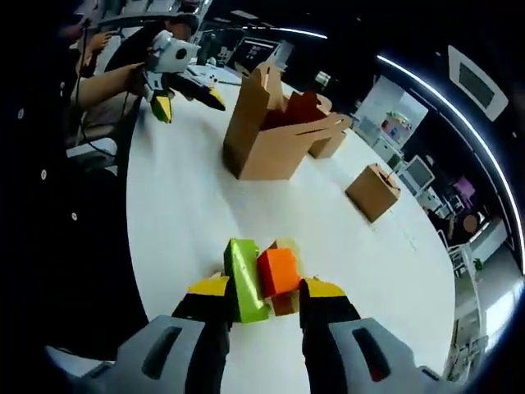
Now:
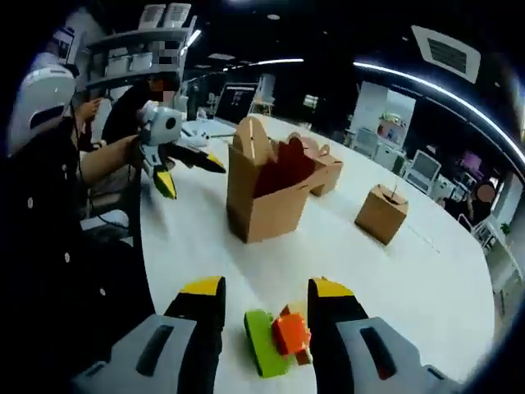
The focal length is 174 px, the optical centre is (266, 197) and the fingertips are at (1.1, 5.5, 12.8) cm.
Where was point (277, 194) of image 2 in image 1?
[287, 129]
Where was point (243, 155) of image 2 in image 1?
[259, 83]
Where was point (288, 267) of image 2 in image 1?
[276, 211]
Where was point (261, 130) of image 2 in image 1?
[276, 78]
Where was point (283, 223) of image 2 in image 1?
[279, 168]
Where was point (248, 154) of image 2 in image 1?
[264, 86]
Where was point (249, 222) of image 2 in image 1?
[248, 155]
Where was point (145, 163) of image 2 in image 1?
[146, 87]
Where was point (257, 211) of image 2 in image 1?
[258, 145]
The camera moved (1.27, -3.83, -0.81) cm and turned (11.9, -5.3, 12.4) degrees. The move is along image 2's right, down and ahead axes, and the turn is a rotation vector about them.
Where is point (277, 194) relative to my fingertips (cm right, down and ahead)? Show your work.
Match in image 1: (287, 129)
Lens distortion: too large to triangulate
Depth ≈ 22.5 cm
Right of the camera = (x - centre x) · depth / focal length = (277 - 266) · 22.5 / 174 = 1.4 cm
Down from the camera = (y - centre y) · depth / focal length = (194 - 197) · 22.5 / 174 = -0.4 cm
From the fingertips = (right, down, depth) - fingertips = (1.4, -0.4, 22.5) - (1.1, 5.5, 12.8) = (0.3, -5.9, 9.7) cm
If I closed now, would that point be between the fingertips? no
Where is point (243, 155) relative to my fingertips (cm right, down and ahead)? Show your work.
Match in image 1: (259, 83)
Lens distortion: too large to triangulate
Depth ≈ 20.3 cm
Right of the camera ≈ -2.8 cm
Down from the camera ≈ -5.1 cm
From the fingertips = (right, down, depth) - fingertips = (-2.8, -5.1, 20.3) - (1.1, 5.5, 12.8) = (-3.9, -10.6, 7.5) cm
If I closed now, would that point be between the fingertips? no
